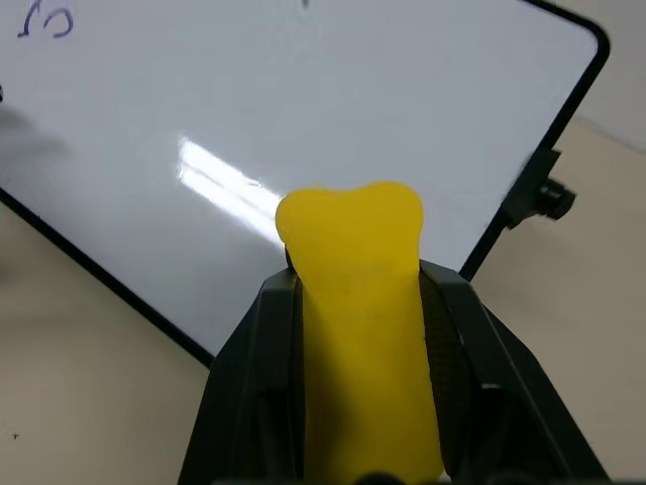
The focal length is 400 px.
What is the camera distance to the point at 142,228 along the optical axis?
0.155 meters

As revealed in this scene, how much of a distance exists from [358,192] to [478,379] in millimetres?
51

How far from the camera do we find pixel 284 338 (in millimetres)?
68

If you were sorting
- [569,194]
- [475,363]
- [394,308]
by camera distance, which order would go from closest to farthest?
[475,363]
[394,308]
[569,194]

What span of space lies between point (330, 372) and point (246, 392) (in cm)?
2.8

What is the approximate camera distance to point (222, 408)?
0.201 feet

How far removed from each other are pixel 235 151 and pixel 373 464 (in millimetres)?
125

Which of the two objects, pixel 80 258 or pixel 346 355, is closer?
pixel 346 355

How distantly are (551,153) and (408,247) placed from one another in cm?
9.4

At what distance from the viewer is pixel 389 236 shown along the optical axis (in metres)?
0.094

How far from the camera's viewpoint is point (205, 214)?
155 millimetres

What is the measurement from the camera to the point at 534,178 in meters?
0.147

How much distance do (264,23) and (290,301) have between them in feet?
0.490

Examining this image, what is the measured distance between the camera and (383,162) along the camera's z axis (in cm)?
15.7

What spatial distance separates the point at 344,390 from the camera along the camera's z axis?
8.5cm

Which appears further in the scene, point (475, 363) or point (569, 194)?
point (569, 194)

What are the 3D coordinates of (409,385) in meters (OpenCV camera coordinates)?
(0.019, 0.030, 0.083)

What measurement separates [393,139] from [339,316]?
0.094 meters

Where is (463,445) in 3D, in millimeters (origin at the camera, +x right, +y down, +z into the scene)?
(25, 34, 67)

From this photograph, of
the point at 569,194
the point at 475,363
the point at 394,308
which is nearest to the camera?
the point at 475,363

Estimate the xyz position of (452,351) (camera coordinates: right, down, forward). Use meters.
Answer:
(0.024, 0.019, 0.070)

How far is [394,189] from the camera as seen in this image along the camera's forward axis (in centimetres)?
9.8
